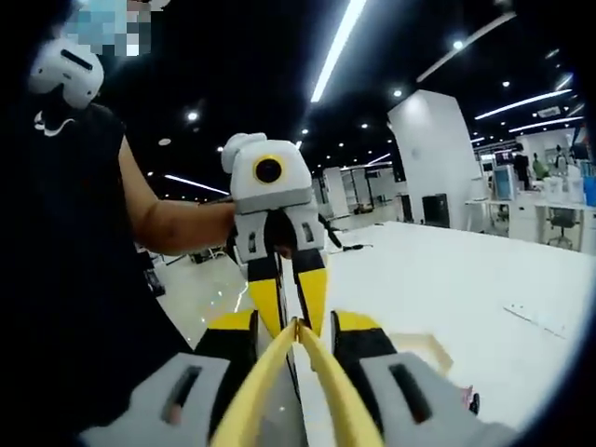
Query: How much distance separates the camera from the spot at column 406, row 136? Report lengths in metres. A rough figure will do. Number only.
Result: 2.77
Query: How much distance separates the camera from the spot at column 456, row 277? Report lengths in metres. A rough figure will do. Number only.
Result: 0.53
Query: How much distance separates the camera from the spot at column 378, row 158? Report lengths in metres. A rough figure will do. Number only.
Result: 5.05
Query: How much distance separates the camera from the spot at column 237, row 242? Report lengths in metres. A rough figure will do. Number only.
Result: 0.17
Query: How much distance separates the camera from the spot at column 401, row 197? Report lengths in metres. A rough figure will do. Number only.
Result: 3.51
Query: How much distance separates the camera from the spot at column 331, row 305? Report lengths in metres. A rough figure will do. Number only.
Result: 0.65
